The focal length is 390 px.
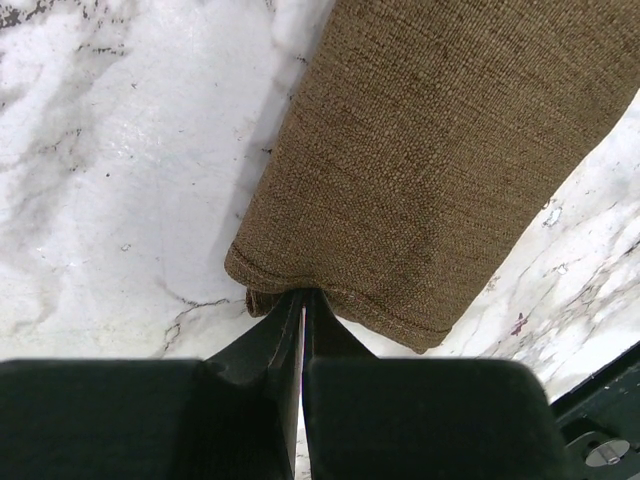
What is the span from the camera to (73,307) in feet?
0.46

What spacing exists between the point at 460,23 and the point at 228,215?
0.09 m

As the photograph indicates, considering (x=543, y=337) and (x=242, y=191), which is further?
(x=543, y=337)

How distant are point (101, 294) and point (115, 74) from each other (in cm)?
7.7

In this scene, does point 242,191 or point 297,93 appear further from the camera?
point 242,191

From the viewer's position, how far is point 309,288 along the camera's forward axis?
0.14 meters

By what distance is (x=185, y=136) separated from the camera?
0.12 meters

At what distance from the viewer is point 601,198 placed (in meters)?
0.15

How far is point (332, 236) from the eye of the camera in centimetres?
12.3

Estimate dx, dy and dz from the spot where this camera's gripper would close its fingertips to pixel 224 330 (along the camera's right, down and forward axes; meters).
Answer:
(-0.033, 0.016, 0.009)

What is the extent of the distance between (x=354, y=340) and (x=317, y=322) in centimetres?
1.5

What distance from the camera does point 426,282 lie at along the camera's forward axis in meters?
0.13

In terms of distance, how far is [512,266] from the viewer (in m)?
0.17

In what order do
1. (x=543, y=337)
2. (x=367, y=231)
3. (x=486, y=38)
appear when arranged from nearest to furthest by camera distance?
(x=486, y=38)
(x=367, y=231)
(x=543, y=337)

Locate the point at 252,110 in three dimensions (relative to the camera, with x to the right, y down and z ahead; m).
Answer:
(-0.021, -0.040, 0.115)

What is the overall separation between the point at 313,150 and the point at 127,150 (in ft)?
0.18

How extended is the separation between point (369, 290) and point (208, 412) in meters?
0.10

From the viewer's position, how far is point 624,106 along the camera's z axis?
0.389ft

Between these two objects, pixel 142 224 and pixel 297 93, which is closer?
pixel 297 93

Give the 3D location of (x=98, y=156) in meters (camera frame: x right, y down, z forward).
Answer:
(-0.067, -0.026, 0.115)

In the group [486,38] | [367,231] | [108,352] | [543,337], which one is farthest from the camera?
[543,337]

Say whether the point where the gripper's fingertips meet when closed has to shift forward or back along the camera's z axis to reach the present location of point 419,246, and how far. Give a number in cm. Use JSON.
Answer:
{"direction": "back", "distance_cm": 2.4}

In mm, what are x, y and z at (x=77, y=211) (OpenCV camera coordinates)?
(-78, -11, 123)

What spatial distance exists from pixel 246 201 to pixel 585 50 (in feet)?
0.35

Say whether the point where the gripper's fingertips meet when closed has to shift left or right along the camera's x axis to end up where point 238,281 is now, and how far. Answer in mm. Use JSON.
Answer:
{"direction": "left", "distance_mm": 22}

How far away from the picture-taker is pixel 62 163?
115mm

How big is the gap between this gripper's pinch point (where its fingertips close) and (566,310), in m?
0.13
